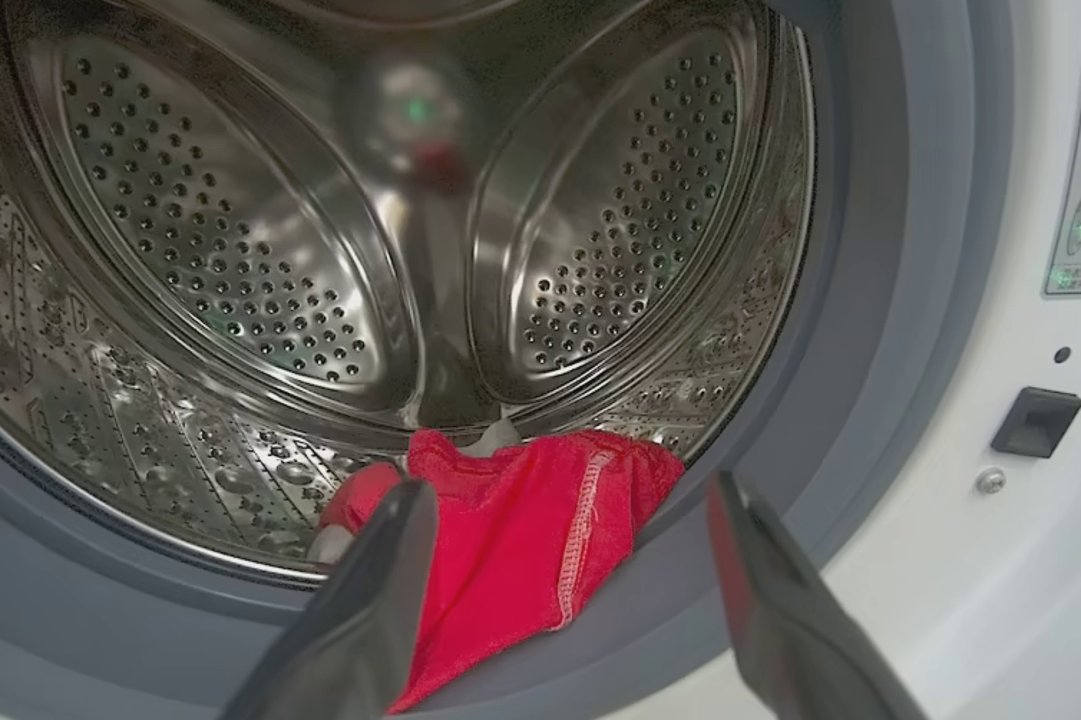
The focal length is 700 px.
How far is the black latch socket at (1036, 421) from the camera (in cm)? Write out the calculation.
Real size ≈ 2.2 cm
Edge pixels: (1017, 455), (1055, 391)
Apparent size = √((1055 - 1017)² + (455 - 391)²) = 74 px
Distance = focal length · real size / apparent size = 700 · 2.2 / 74 = 20.8 cm
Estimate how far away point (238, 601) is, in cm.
25.8
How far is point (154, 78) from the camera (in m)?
0.415
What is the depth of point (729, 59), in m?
0.424
